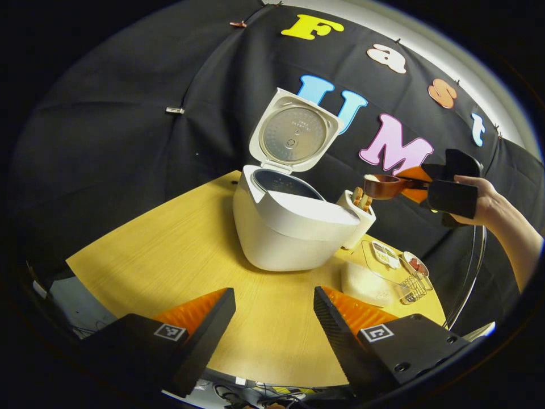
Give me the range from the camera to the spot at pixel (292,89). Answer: About 26.0 in.
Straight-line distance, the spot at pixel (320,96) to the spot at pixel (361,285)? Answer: About 32.8 in.
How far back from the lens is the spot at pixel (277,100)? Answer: About 15.2 in.
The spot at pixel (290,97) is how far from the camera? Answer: About 15.1 in.
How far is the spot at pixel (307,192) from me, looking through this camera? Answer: About 20.5 in.
